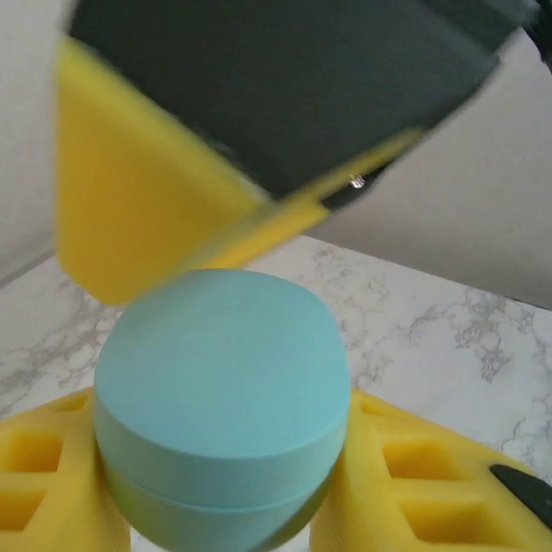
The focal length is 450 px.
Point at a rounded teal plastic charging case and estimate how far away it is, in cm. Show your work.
Pixel: (224, 385)
Edge pixels: (96, 411), (346, 411)
Size in the image = 346 - 96 = 250 px
Physical size ~ 3.8 cm
Depth = focal length * physical size / size in the image = 450 * 3.8 / 250 = 6.8 cm
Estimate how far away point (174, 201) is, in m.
0.06
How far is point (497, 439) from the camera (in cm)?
44.6
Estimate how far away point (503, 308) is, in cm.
61.1
